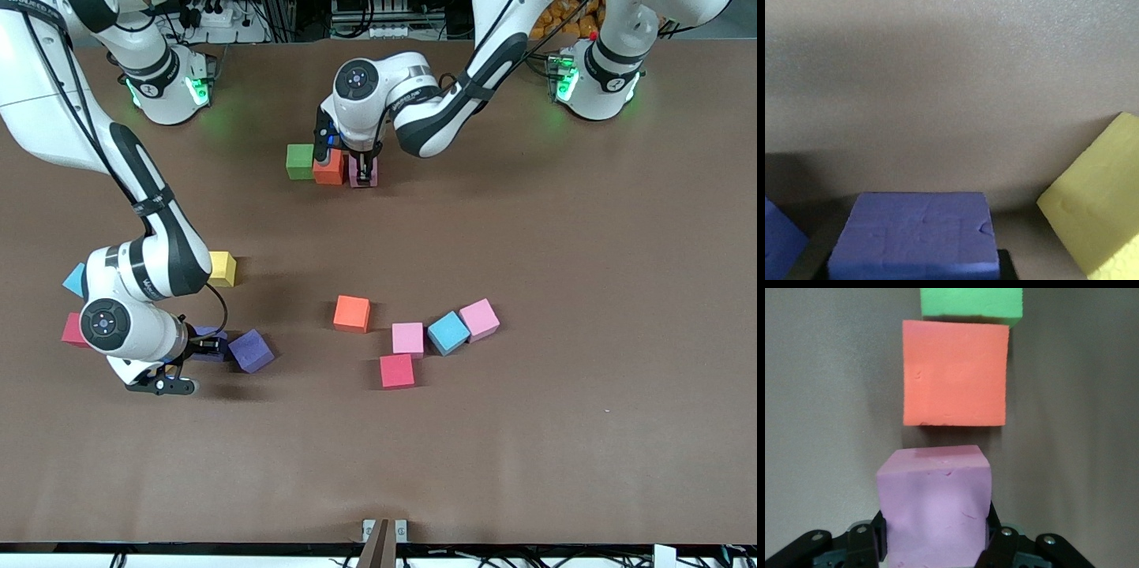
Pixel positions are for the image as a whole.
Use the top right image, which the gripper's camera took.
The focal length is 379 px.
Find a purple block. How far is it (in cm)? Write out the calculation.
Position in the image: (913, 267)
Edge pixels: (829, 276), (999, 276)
Apparent size = 999 - 829 = 170 px
True size ≈ 5.8 cm
Depth = focal length * true size / apparent size = 379 * 5.8 / 170 = 12.9 cm
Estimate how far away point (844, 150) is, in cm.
17.7
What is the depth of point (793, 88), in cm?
17.0
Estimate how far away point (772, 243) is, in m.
0.167
